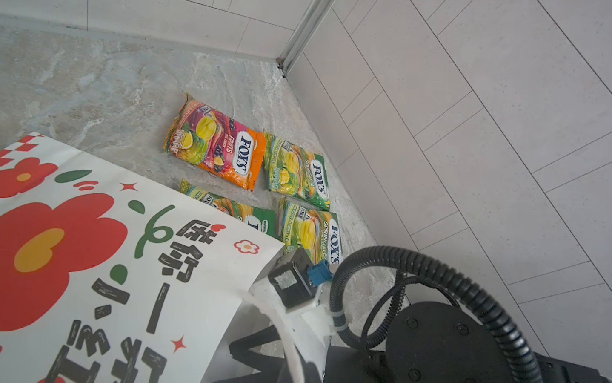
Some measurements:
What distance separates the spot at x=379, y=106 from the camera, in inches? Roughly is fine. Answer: 27 inches
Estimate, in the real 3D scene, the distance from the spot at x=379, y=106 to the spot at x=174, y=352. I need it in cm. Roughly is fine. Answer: 65 centimetres
